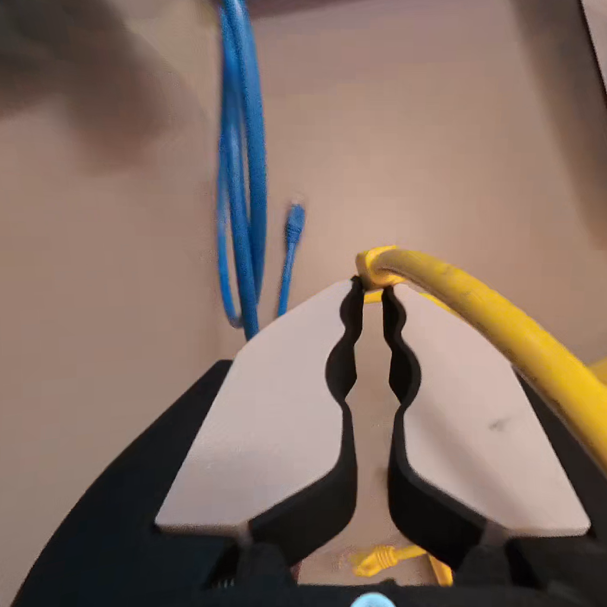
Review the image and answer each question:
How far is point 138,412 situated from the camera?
329mm

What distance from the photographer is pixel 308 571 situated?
0.32m

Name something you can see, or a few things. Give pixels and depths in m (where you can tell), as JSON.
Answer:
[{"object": "tan table", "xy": [444, 134], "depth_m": 0.360}, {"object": "yellow ethernet cord", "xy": [501, 320]}, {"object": "blue cord", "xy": [239, 89]}]

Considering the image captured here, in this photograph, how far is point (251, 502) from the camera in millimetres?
68

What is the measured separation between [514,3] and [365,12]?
13.9 cm

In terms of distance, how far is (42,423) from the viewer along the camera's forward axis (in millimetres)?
326

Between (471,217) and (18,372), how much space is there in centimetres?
35.2

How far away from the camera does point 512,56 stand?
1.213 ft

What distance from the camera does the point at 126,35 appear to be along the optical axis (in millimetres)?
360

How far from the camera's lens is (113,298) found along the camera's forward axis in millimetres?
338

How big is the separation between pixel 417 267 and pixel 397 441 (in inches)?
1.37

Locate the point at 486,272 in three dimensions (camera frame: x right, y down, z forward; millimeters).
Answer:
(155, -26, 347)

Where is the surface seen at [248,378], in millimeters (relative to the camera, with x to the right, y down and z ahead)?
(-11, 16, 94)

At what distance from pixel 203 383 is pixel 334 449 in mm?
33

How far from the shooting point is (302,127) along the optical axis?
1.169 feet
